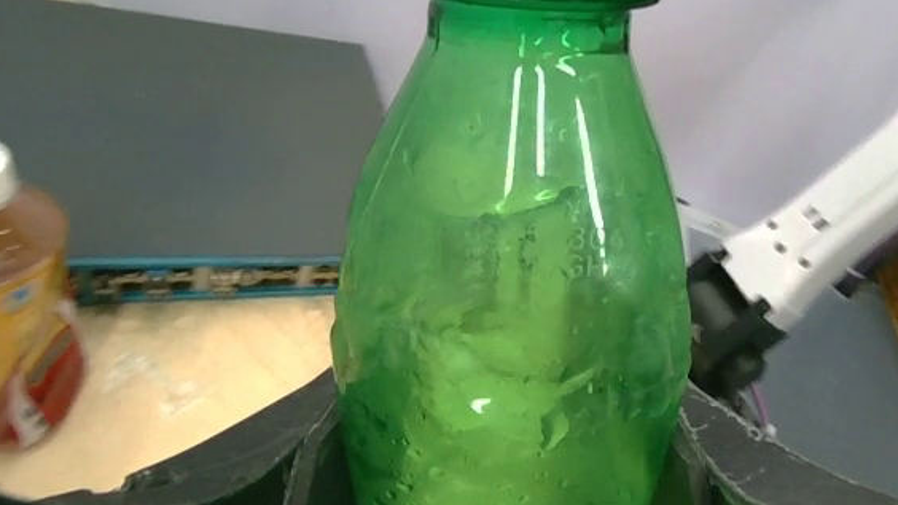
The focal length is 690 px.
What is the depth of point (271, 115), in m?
0.568
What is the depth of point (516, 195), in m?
0.079
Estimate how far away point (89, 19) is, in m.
0.559
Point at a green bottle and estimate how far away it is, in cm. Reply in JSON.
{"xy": [510, 340], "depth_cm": 8.1}
